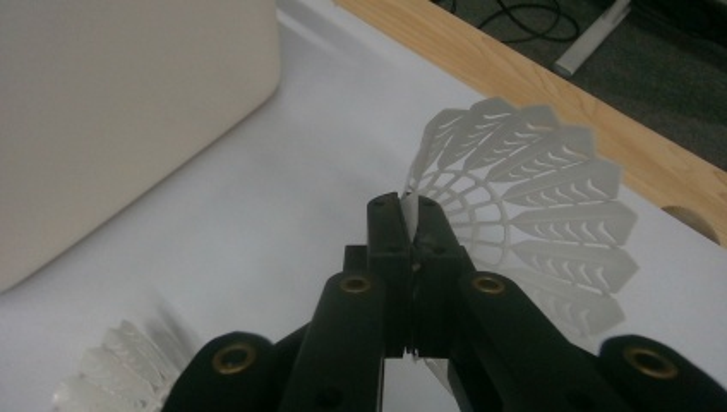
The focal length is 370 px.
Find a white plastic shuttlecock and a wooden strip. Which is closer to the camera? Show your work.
White plastic shuttlecock: at (513, 174), depth ~ 15.6 cm
Wooden strip: at (669, 175), depth ~ 31.3 cm
Depths: 15.6 < 31.3
Answer: white plastic shuttlecock
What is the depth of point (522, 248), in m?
0.162
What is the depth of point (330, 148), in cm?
27.2
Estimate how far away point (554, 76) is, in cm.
35.7
